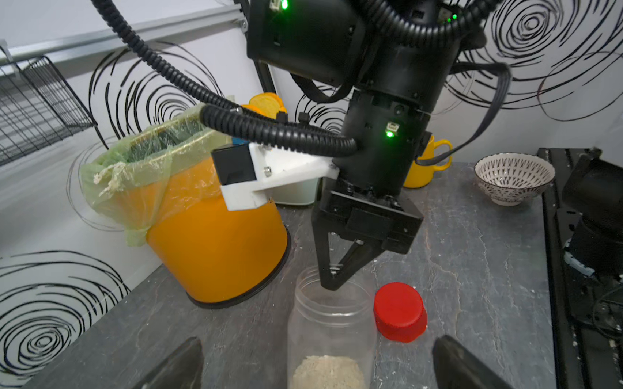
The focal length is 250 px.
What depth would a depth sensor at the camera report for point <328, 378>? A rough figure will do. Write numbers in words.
twenty-one centimetres
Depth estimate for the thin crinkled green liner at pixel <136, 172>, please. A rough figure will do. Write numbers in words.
thirty centimetres
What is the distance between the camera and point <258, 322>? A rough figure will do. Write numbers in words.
thirty-nine centimetres
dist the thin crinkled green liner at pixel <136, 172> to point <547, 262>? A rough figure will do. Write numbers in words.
fifty-seven centimetres
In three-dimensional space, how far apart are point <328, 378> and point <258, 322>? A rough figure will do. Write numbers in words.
twenty-two centimetres
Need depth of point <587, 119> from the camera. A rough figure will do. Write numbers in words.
forty-seven centimetres
